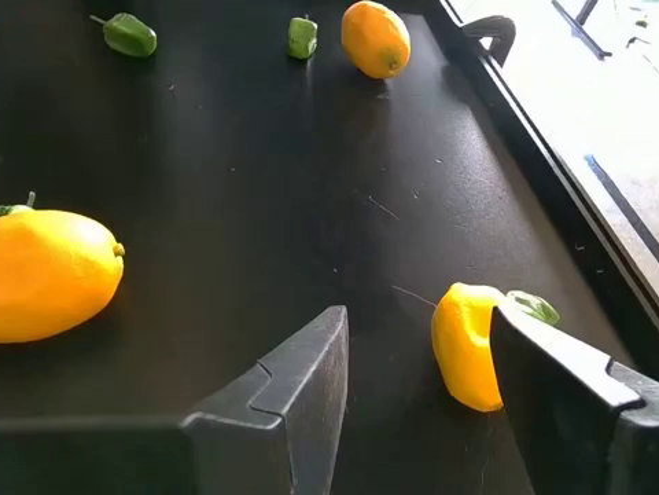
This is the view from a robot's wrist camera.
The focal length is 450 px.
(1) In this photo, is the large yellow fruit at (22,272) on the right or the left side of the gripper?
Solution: left
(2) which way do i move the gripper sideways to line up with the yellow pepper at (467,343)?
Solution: right
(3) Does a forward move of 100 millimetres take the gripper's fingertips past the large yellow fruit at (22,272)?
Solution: yes
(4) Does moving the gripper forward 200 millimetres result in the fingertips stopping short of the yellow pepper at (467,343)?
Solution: no
